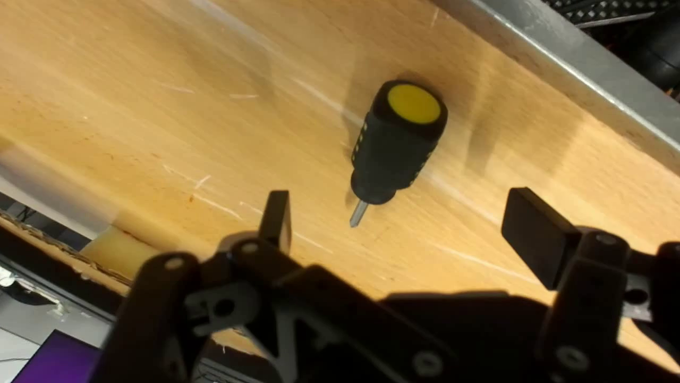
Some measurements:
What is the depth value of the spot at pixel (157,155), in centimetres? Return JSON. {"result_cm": 27.4}
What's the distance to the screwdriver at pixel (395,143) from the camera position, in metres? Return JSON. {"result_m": 0.149}
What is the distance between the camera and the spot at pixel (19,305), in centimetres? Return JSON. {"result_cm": 234.7}
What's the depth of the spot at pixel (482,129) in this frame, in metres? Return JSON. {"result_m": 0.169}
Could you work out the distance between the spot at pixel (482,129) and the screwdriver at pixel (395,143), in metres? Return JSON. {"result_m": 0.046}
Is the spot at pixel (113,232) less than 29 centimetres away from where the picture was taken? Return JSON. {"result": false}
